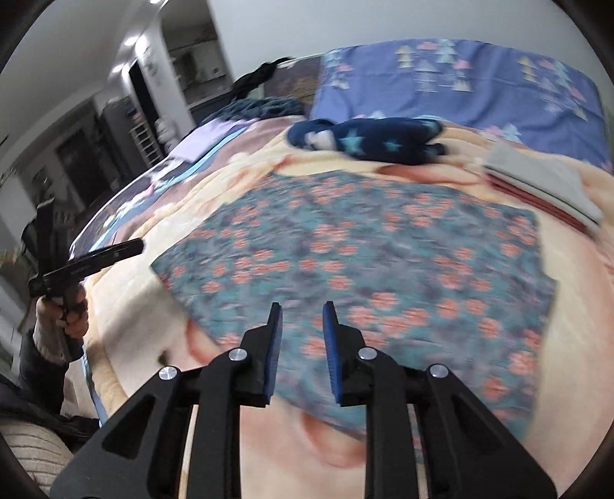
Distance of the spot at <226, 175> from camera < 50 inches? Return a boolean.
true
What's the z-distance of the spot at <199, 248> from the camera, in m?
0.315 meters
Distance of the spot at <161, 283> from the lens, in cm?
29.6 centimeters
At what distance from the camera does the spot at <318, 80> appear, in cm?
103.9 centimeters
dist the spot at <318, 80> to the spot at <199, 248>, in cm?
118.9 centimeters
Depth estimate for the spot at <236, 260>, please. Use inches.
10.9 inches
